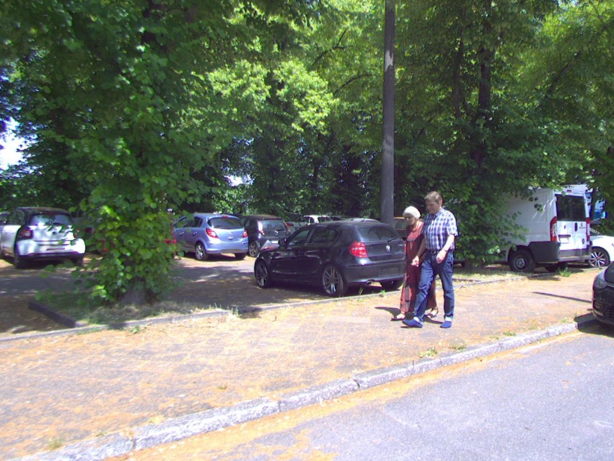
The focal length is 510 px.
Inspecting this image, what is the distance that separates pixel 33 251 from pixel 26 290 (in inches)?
141

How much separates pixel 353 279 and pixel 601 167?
12948 millimetres

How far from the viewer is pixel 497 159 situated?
484 inches

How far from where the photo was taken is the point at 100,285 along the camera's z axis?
7229 millimetres

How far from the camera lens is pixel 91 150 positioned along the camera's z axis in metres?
6.74

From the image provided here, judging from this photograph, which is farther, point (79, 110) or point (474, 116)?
point (474, 116)

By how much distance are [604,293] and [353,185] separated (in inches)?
1774

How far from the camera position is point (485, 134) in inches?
472

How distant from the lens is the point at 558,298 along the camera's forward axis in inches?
365

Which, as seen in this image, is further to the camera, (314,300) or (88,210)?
(314,300)

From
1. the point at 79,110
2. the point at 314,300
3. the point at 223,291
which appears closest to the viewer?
the point at 79,110

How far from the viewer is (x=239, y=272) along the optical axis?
14.1 metres

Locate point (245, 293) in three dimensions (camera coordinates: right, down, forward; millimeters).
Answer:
(-1232, 1219, 10498)

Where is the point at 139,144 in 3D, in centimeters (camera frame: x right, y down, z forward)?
(-230, -114, 718)

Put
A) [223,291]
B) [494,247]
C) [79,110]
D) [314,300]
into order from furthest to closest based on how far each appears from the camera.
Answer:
[494,247]
[223,291]
[314,300]
[79,110]

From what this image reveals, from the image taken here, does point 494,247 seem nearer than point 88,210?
No

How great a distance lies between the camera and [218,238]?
16650mm

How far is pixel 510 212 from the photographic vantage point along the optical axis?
1337 centimetres

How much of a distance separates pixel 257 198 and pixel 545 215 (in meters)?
13.8

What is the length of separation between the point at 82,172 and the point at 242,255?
10272mm

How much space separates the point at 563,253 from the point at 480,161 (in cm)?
306

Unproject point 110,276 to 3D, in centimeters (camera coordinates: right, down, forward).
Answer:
(-276, 62, 739)

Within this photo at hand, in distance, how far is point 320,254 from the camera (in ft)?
33.2
